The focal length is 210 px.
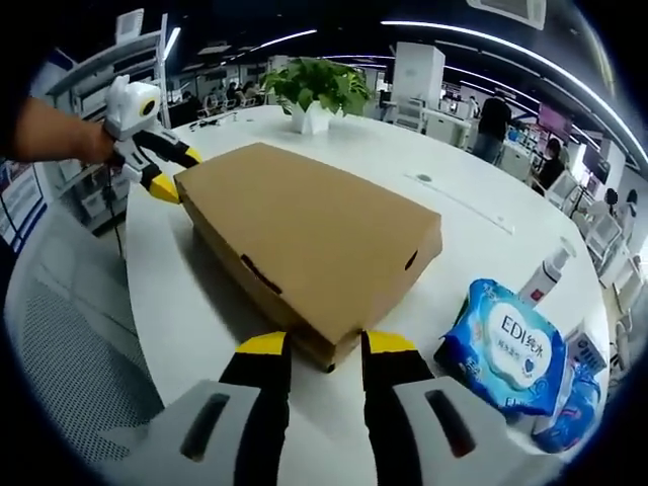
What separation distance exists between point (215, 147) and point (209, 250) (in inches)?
21.02

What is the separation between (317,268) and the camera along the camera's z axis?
124 millimetres

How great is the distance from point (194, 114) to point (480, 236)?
3352mm

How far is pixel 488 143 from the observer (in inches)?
70.45

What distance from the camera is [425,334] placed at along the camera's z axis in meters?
0.182

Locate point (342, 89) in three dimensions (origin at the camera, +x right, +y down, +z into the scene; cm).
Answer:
(5.5, -46.0, 53.8)

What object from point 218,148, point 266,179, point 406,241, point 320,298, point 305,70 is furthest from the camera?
point 218,148

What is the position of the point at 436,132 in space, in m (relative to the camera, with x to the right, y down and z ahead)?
(1.607, -1.535, 2.473)

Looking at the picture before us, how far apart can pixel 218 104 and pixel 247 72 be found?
1577mm

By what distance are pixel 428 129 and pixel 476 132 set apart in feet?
2.515

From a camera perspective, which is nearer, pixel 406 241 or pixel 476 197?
pixel 406 241

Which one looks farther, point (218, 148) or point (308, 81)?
point (218, 148)

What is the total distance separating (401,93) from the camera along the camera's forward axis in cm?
409.4

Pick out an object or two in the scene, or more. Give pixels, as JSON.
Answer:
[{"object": "blue wipes pack", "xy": [503, 346]}]

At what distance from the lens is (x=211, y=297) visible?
203mm

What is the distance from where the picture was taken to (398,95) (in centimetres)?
416.9

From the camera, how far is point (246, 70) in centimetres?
476.9

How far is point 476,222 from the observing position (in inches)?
13.27
